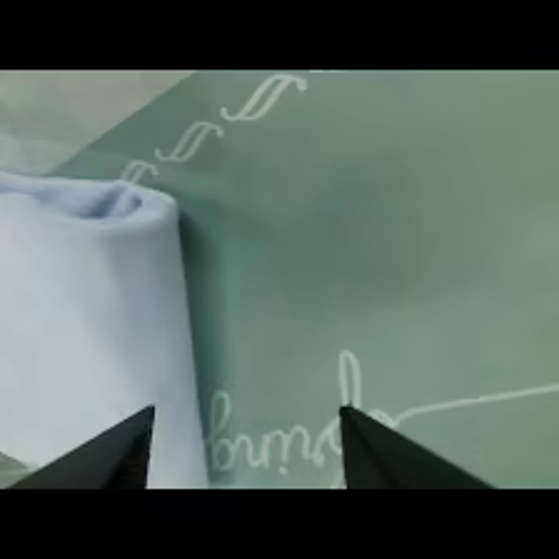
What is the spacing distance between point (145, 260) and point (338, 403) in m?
0.094

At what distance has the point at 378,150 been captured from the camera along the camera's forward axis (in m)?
0.180

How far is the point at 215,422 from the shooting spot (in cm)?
26.0

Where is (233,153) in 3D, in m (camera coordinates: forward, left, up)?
(0.207, 0.003, 0.057)

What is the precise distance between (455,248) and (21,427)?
0.223m

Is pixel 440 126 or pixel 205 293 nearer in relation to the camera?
pixel 440 126

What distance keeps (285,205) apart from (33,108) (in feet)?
0.387

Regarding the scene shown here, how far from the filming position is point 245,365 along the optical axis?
240 mm

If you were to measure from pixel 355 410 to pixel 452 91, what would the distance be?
103 mm

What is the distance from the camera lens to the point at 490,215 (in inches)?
6.80

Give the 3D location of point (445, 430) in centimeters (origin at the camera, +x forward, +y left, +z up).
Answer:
(20.7, -7.3, -4.3)

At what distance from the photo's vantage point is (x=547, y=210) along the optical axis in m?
0.166

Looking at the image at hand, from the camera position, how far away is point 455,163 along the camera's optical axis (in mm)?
171

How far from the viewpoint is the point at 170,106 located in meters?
0.211

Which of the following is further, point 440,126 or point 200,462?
point 200,462

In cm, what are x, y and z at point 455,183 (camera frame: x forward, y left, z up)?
(17.3, -6.4, 3.8)

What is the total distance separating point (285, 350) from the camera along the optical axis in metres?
0.227

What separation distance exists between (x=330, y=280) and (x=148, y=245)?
72mm

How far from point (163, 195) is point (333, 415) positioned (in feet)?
0.361

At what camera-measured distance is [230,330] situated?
9.31 inches
